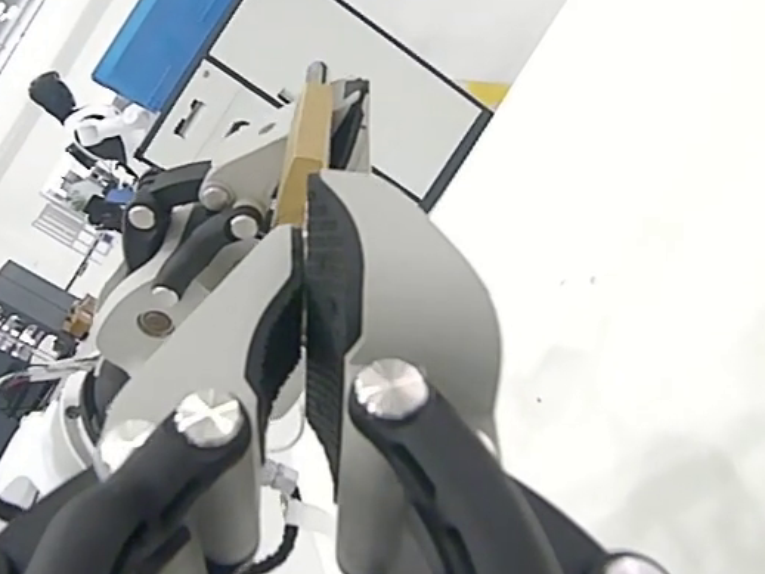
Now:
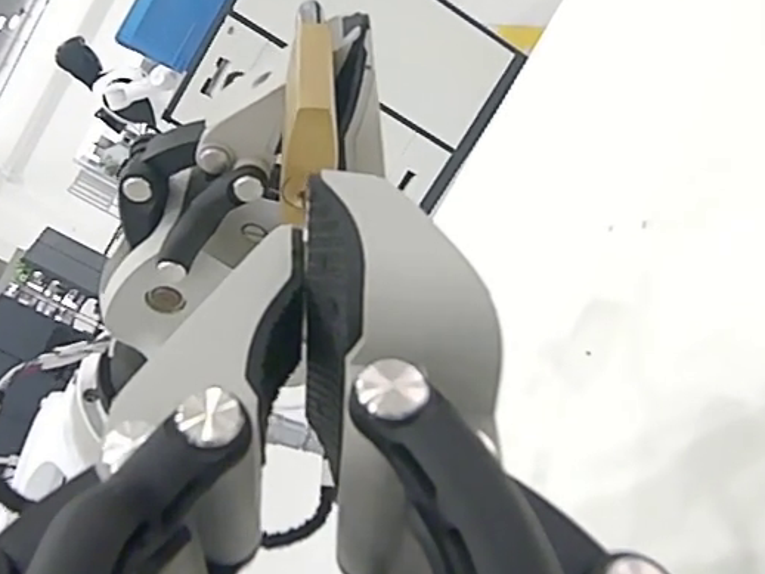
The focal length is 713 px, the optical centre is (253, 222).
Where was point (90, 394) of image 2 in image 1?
[72, 411]
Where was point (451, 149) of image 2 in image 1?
[418, 199]
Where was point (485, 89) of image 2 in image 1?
[452, 142]
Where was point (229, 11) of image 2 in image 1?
[205, 55]
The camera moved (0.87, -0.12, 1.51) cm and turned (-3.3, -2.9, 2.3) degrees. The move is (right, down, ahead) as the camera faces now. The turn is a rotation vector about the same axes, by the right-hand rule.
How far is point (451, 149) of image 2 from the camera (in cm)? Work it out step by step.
In image 1: (418, 199)
Lens distortion: small
With the camera's turn undone = (418, 199) rotated by (3.3, 2.9, -2.3) degrees = (455, 150)
Shift in x = 455 - 451 = 4 px, too small to triangulate
Depth ≈ 205.5 cm
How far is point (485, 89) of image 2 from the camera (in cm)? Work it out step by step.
In image 1: (452, 142)
Lens distortion: small
With the camera's turn undone = (452, 142) rotated by (3.3, 2.9, -2.3) degrees = (489, 90)
Shift in x = 489 - 485 = 4 px, too small to triangulate
Depth ≈ 200.7 cm
